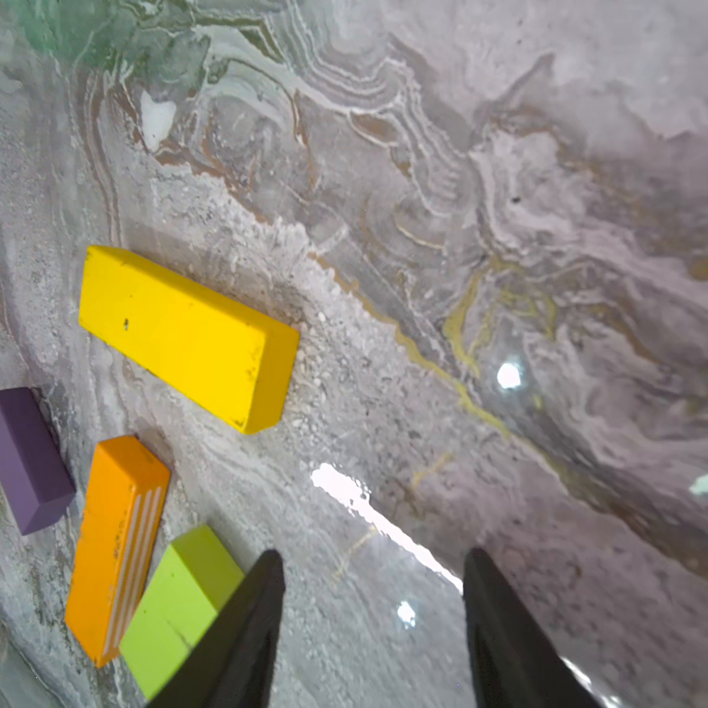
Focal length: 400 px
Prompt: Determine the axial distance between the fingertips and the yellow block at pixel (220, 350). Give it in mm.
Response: 40 mm

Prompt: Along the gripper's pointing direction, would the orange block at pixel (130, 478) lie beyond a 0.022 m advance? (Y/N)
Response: Y

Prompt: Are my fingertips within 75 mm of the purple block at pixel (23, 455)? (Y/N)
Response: N

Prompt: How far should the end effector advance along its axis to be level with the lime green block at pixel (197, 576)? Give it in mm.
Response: 22 mm

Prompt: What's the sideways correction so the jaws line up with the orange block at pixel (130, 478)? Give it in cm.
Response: 8.8 cm to the left

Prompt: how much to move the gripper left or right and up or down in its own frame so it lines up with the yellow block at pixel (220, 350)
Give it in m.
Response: 0.044 m to the left / 0.036 m up

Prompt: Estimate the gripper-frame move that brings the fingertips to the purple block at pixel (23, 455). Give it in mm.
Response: 163 mm to the left / 37 mm down / 81 mm forward

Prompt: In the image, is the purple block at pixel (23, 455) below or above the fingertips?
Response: above

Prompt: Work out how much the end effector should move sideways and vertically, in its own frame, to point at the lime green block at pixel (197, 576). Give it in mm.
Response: 57 mm to the left / 33 mm down

